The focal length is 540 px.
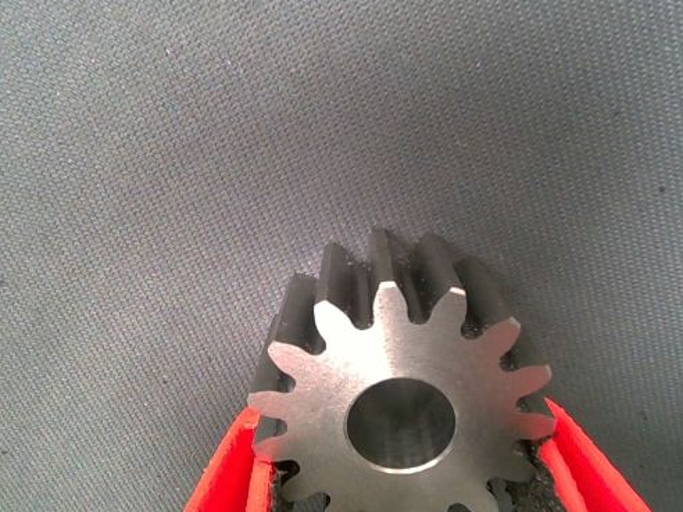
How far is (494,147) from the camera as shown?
0.279 ft

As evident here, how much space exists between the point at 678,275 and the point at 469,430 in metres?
0.049

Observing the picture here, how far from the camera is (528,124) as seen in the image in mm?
84

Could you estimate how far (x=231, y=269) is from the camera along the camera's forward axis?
9.1 centimetres

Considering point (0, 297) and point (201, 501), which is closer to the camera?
point (201, 501)

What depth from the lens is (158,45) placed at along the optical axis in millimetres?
81

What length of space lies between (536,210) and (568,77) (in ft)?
0.068

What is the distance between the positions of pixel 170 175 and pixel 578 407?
8.4 centimetres

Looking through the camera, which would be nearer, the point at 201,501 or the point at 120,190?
the point at 201,501

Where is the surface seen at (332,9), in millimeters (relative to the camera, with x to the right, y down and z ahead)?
(-1, -36, 80)

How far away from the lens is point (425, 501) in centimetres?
7.6

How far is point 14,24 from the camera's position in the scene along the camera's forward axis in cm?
8.0

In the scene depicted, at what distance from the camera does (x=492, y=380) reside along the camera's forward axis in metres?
0.071

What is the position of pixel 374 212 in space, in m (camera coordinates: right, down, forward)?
(0.005, -0.007, 0.088)

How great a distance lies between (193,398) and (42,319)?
30 mm

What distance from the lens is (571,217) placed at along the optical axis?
88mm

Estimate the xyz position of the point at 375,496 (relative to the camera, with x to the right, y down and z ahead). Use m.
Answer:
(0.005, 0.034, 0.075)

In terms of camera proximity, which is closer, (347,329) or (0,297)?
(347,329)

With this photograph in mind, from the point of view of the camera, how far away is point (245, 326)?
0.310 ft

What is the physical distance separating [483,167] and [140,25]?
5.6cm

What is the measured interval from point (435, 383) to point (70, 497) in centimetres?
8.2
